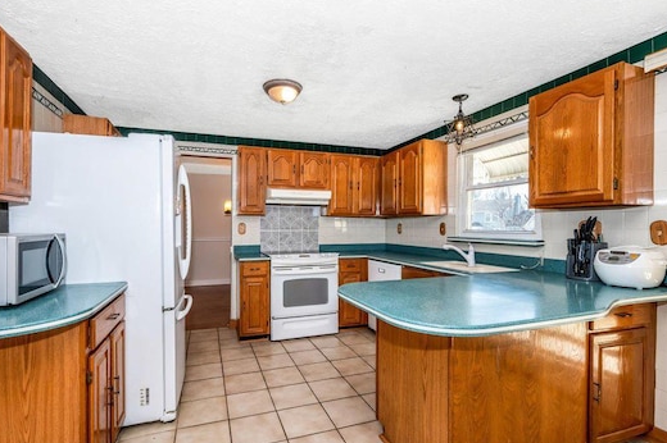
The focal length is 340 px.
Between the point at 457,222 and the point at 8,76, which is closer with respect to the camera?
the point at 8,76

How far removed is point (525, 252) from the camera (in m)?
2.87

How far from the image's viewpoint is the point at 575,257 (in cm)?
234

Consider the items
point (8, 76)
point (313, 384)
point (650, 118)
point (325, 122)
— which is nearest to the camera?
point (8, 76)

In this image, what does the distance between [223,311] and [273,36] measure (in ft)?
13.3

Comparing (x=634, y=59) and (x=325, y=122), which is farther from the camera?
(x=325, y=122)

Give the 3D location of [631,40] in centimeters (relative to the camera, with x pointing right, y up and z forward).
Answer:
(173, 105, 213)

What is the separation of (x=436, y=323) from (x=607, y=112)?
1.72 metres

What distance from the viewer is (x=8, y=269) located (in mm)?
1284

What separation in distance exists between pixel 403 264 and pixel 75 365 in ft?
9.12

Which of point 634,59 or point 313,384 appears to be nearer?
point 634,59

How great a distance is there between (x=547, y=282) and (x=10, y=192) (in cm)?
301

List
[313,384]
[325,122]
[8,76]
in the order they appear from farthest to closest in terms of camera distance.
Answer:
[325,122]
[313,384]
[8,76]

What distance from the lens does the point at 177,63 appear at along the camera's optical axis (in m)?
2.22

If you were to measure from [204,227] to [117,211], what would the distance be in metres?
5.16

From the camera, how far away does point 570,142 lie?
7.23 feet

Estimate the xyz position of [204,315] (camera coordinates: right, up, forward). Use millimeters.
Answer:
(-1855, -1352, 4686)

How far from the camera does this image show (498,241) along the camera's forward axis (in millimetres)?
3075

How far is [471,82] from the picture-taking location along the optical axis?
2.66m

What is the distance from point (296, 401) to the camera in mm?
2411

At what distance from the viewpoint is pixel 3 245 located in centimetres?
128

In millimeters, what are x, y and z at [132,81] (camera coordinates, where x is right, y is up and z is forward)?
(-1503, 1041, 2474)

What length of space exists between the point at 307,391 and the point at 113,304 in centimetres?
155
